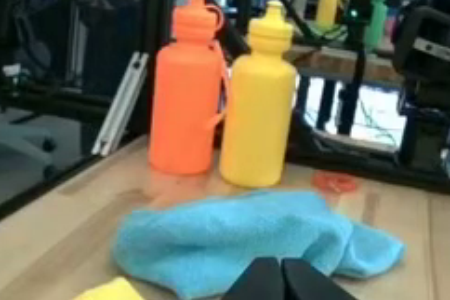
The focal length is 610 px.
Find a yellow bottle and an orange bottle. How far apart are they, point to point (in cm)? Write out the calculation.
Yellow bottle: at (259, 92), depth ≈ 63.6 cm
Orange bottle: at (192, 69), depth ≈ 64.3 cm
Difference across the image ≈ 7.5 cm
Depth difference = 64.3 - 63.6 = 0.7 cm
Distance = √(difference across the image² + depth difference²) = √(7.5² + 0.7²) = 7.5 cm
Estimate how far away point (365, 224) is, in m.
0.621
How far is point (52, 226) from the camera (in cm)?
53.2
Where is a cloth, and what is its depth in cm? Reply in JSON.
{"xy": [188, 246], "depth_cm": 45.3}
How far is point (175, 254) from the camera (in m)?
0.452
